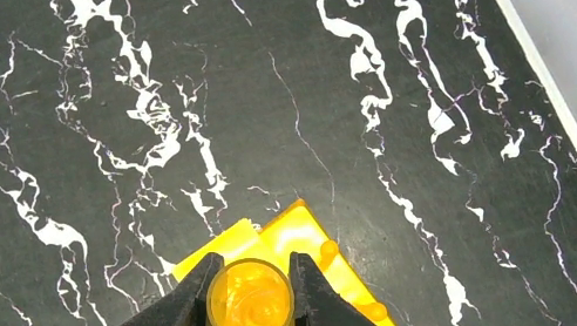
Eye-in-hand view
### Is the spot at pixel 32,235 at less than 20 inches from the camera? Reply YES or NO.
YES

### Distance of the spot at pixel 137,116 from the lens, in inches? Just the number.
12.7

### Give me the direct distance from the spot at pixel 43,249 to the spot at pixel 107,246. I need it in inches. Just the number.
1.5

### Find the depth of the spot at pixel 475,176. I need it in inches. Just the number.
12.4

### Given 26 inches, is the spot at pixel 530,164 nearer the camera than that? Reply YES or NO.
YES

